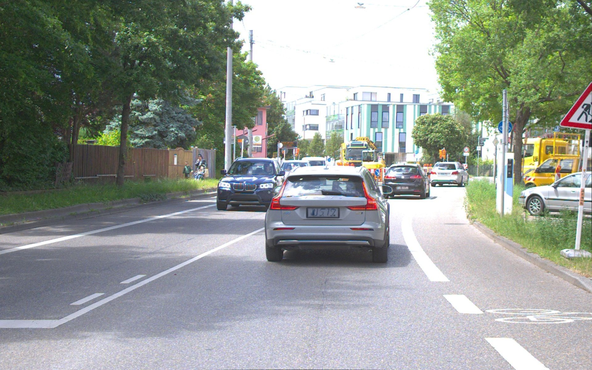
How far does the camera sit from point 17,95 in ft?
111

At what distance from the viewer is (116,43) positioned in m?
37.5

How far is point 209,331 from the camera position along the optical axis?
9712mm

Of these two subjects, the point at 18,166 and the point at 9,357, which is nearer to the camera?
the point at 9,357

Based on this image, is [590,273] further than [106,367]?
Yes

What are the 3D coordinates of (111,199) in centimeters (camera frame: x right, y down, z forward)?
(-527, 52, 3048)

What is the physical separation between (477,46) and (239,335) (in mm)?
32372

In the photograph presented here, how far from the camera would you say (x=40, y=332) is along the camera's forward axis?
9.54 m

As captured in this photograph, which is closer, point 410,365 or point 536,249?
point 410,365

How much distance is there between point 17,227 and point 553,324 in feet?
47.2

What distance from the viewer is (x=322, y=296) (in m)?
12.2

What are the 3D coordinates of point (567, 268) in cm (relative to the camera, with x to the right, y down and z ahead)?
(381, 121, 1470)

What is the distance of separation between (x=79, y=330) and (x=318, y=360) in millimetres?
2475

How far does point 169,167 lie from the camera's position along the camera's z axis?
5178cm

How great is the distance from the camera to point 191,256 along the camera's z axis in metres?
17.2

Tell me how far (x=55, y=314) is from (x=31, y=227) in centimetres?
1238

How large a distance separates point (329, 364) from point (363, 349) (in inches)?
30.1

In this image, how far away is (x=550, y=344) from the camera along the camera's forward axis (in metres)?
9.08

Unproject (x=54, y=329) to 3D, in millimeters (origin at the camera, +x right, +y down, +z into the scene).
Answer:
(-2193, 1344, 9675)

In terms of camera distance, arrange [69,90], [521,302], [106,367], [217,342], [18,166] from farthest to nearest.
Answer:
1. [69,90]
2. [18,166]
3. [521,302]
4. [217,342]
5. [106,367]

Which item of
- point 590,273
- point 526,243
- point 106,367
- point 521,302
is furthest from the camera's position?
point 526,243

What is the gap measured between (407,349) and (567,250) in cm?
885

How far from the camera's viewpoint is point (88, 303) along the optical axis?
1143 centimetres
